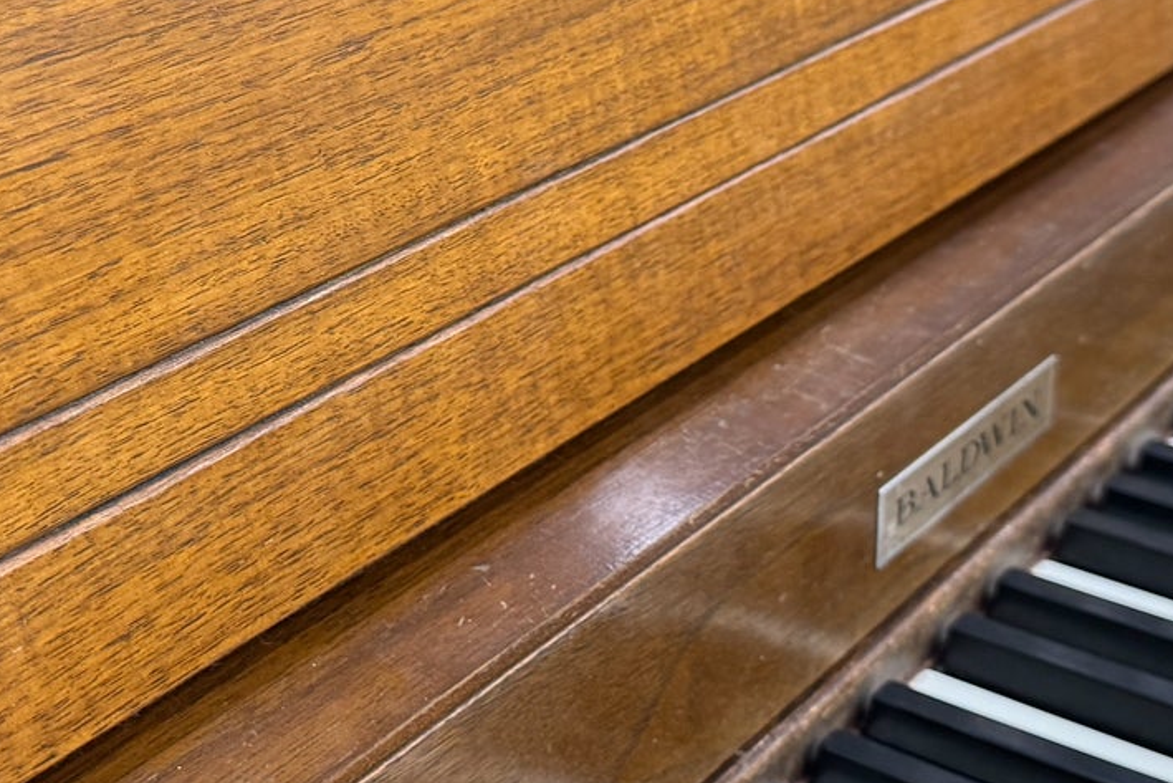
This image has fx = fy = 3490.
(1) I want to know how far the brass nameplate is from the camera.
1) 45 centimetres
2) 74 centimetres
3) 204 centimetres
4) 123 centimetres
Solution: 2
